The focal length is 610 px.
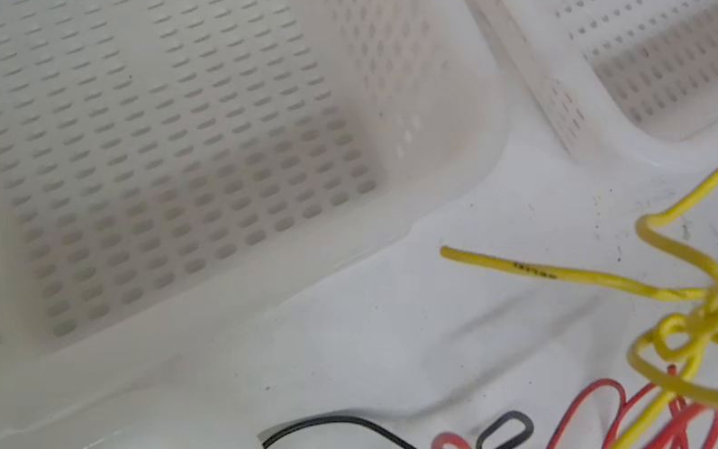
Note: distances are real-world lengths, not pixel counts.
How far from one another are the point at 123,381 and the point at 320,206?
0.141 meters

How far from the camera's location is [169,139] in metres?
0.338

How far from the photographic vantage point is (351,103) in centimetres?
34.2

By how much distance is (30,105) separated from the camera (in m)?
0.344

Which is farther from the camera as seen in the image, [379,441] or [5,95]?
[5,95]

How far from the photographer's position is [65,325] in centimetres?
31.3

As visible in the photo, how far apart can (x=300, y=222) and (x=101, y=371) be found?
0.441 ft

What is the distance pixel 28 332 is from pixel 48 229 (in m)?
0.047

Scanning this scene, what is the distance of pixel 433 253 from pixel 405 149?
56mm

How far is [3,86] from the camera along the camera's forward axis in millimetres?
347

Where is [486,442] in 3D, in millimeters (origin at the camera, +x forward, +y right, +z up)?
(301, 66, -103)

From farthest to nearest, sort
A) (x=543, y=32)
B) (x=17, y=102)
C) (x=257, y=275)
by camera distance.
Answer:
(x=17, y=102), (x=543, y=32), (x=257, y=275)

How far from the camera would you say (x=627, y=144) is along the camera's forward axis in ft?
0.757

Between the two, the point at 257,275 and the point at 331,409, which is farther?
the point at 331,409

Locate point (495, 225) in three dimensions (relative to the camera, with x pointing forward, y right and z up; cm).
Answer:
(33.1, 7.9, -0.1)

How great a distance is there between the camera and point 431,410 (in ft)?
1.001

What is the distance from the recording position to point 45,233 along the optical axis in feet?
1.065

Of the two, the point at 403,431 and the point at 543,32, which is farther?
the point at 403,431

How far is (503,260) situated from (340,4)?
15.6 cm

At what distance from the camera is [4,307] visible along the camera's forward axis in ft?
1.010

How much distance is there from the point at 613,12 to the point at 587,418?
0.779ft

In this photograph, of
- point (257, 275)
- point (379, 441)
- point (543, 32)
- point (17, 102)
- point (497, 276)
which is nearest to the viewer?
point (257, 275)

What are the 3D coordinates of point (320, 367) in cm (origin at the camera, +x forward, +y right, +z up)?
(31.1, -1.6, -6.7)
